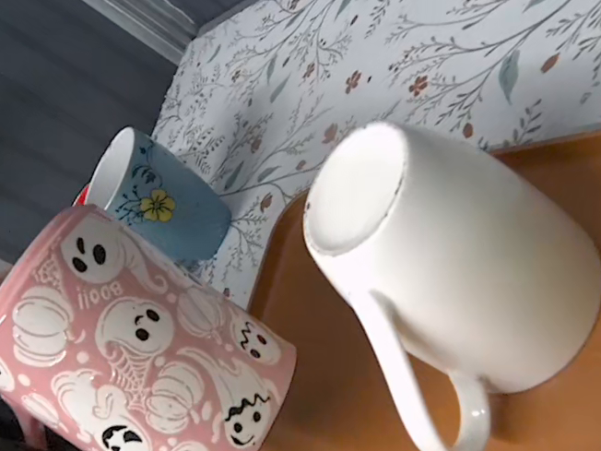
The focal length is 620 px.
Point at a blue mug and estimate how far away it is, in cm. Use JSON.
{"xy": [147, 190], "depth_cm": 46.9}
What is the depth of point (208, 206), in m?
0.507
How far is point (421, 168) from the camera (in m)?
0.206
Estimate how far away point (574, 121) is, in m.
0.290
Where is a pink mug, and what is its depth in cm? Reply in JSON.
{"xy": [117, 355], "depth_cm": 24.3}
